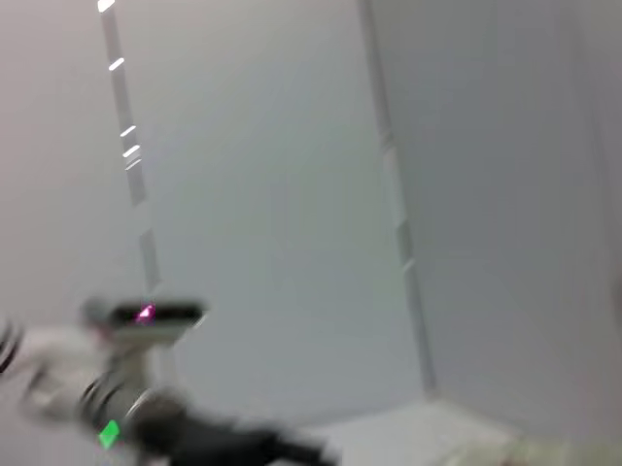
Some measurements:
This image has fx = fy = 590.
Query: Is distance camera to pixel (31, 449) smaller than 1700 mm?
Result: yes
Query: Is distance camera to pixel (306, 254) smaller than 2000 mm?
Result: yes
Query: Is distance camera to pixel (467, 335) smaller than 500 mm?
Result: no
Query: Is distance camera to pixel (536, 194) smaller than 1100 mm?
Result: yes
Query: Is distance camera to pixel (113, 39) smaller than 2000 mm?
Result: yes
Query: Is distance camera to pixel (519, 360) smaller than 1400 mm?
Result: yes
